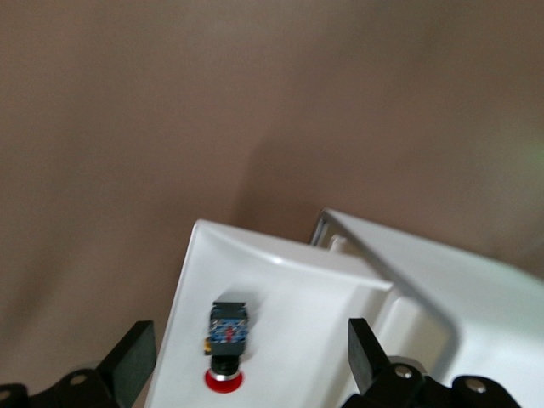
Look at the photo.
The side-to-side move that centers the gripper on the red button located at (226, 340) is 3.0 cm to the left.
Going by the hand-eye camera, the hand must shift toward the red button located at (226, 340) down.
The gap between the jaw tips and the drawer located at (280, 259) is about 9.3 cm.
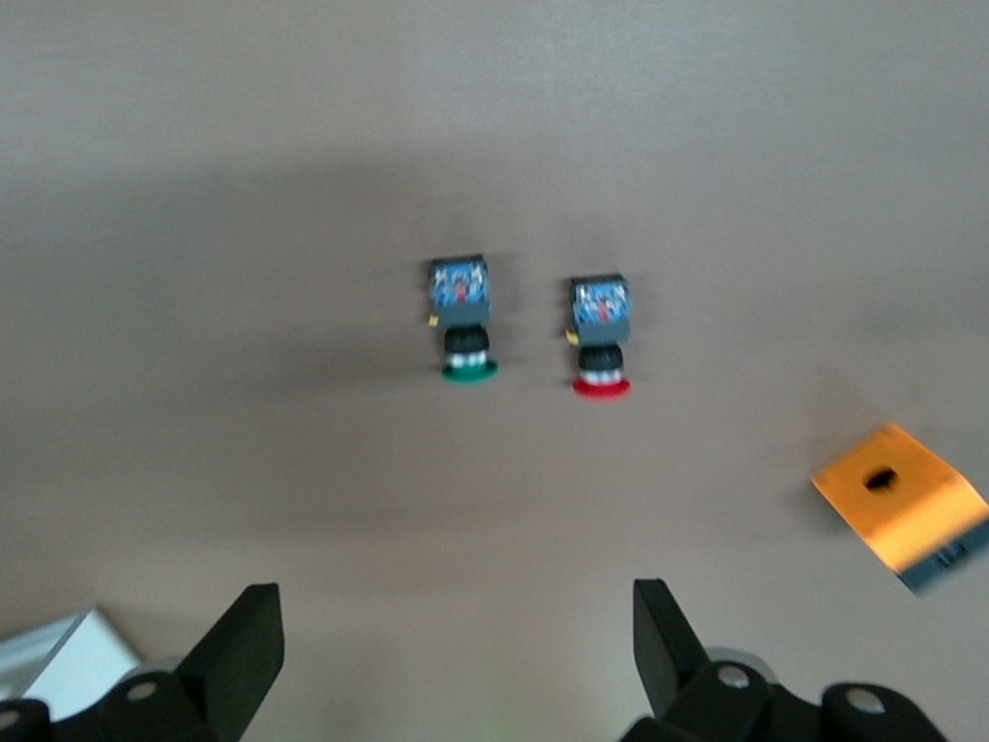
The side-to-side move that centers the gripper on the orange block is 27.7 cm to the right.
